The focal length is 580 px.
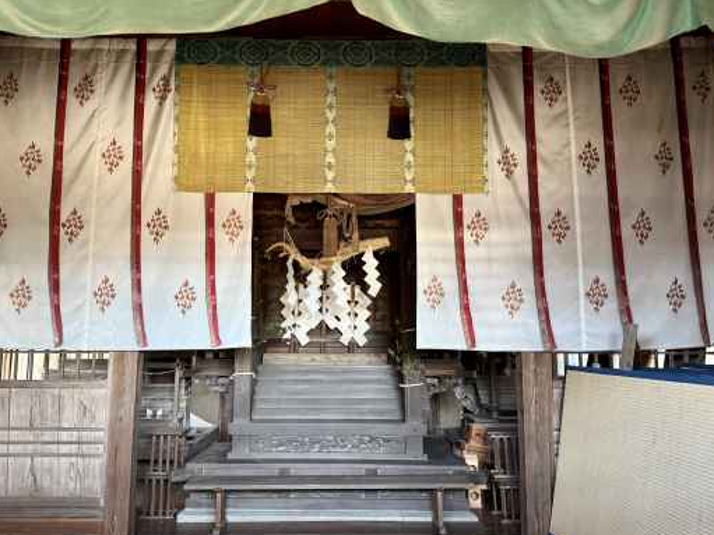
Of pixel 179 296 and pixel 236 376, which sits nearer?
pixel 179 296

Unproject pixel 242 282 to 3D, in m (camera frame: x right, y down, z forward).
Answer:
(-0.77, 0.10, 3.88)

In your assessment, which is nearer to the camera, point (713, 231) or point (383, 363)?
point (713, 231)

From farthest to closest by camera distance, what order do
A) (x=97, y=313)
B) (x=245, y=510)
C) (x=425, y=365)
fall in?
1. (x=425, y=365)
2. (x=245, y=510)
3. (x=97, y=313)

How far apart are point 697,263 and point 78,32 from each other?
12.7 ft

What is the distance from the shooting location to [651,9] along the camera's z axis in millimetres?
2479

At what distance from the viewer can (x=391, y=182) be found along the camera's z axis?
3.83 metres

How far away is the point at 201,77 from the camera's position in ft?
12.7

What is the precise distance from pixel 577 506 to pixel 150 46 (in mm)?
4027

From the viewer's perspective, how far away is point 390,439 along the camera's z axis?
16.7ft

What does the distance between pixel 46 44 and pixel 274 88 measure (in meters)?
1.65

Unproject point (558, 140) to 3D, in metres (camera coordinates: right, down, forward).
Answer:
(1.35, -0.86, 3.98)

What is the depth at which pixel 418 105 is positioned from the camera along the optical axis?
387cm

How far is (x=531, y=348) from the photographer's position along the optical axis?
3826mm

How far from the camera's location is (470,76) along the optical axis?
390cm

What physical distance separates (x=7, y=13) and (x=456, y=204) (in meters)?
2.70

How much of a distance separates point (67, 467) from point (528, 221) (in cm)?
347

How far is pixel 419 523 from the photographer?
4542 millimetres

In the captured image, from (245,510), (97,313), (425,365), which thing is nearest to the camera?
(97,313)

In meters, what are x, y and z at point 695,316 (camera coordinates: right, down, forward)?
(2.20, 0.32, 3.90)

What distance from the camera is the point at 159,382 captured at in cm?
618

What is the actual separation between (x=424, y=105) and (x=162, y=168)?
181 cm

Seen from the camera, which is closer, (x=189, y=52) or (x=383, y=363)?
(x=189, y=52)
